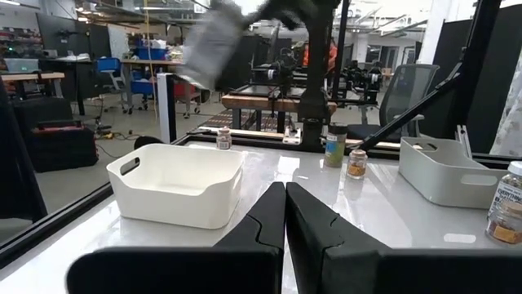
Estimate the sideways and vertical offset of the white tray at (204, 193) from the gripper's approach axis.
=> Left by 9 centimetres / down by 12 centimetres.
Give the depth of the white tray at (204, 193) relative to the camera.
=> 36 centimetres.
